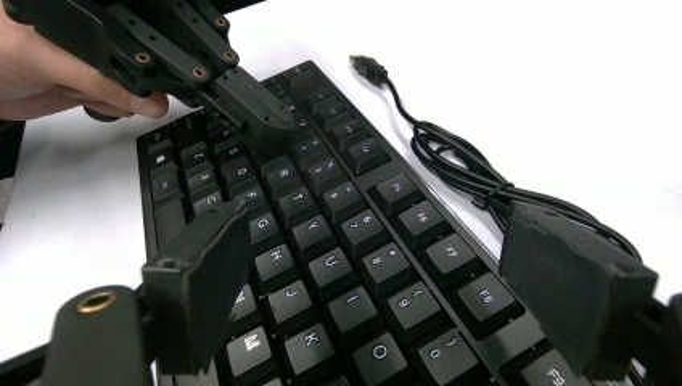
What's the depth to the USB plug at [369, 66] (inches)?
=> I'd estimate 10 in.
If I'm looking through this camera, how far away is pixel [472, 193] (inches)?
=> Approximately 6 in.
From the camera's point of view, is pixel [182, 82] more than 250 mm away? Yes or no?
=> no
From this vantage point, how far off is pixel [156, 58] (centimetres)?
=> Looks like 15 cm.
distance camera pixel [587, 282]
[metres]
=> About 0.06 m from the camera.
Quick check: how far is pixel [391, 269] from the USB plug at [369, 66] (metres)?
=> ~0.16 m
